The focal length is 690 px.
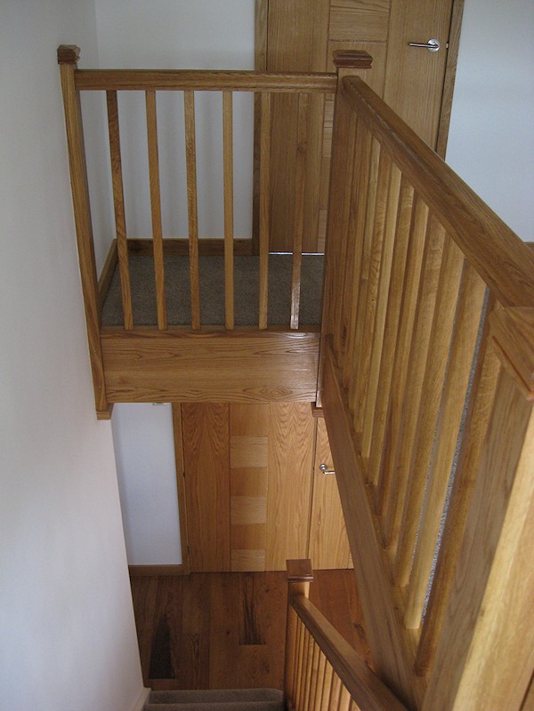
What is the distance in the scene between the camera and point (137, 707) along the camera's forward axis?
335cm

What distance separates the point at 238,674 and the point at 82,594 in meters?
1.88

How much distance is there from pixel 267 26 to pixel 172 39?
438 mm

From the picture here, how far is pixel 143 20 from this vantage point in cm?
312

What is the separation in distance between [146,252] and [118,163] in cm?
119

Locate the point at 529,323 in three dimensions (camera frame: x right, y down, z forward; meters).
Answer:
(0.28, -0.03, 0.74)

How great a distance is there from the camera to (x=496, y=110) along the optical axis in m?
3.35

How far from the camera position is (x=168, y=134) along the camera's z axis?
3301mm

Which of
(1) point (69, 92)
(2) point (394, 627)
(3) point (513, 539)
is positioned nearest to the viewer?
(3) point (513, 539)

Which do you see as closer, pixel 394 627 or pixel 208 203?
pixel 394 627

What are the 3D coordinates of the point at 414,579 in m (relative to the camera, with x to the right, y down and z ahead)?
(0.27, 0.41, 1.26)

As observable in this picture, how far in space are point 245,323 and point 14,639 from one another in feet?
4.63

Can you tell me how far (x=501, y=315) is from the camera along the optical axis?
77cm

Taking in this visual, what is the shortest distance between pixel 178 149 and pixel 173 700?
2.83 meters

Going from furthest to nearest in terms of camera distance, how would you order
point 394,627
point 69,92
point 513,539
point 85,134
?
point 85,134, point 69,92, point 394,627, point 513,539

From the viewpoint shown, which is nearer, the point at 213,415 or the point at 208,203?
the point at 208,203

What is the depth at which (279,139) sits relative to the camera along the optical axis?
133 inches

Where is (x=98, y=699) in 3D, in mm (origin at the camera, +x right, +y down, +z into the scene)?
(-645, 1320, 2637)

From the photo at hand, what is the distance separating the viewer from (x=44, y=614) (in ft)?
6.44

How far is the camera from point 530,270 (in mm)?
856

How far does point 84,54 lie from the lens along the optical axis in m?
2.76

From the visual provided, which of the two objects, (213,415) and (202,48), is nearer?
(202,48)

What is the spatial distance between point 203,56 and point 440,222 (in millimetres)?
2442
